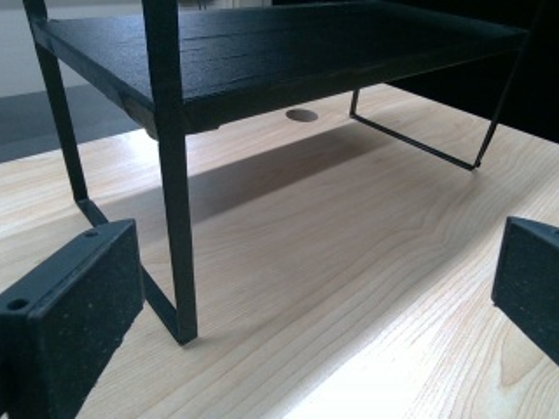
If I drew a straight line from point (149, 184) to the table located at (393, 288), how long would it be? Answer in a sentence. The estimated distance from the table located at (393, 288) to point (149, 184) is 33.6 centimeters.
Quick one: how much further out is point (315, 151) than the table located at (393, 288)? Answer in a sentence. The offset in depth of point (315, 151) relative to the table located at (393, 288) is 25.0 centimeters.
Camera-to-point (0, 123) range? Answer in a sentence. The estimated depth of point (0, 123) from the camera is 158.9 centimeters.
